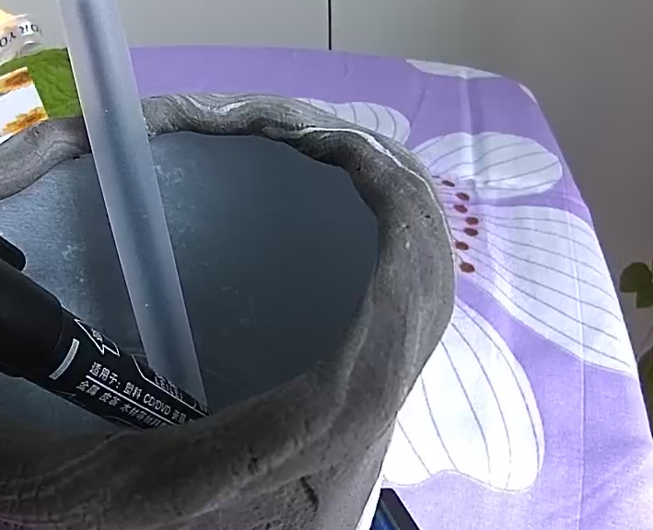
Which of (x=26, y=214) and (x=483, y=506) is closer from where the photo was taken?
(x=26, y=214)

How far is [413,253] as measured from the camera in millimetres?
54

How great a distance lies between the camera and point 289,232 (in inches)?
3.33

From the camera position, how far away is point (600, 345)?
0.18 metres

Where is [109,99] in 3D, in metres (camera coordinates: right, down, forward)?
(-0.029, -0.024, 0.073)

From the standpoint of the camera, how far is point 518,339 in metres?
0.19

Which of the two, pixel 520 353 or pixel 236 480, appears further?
pixel 520 353

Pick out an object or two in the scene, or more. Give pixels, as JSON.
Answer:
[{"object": "frosted clear pen", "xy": [104, 87]}]

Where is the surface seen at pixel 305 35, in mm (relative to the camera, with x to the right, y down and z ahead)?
(-13, -254, 597)

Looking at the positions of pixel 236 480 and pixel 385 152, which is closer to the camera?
pixel 236 480

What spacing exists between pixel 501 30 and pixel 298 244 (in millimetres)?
577

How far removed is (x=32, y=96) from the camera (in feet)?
0.84

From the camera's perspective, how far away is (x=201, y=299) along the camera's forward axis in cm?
9.0

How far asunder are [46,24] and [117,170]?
67.5 cm

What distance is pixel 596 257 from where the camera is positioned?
0.741 ft

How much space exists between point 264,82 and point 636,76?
46.2cm

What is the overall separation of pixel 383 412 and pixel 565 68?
2.101 ft

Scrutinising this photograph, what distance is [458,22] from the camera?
0.56 metres
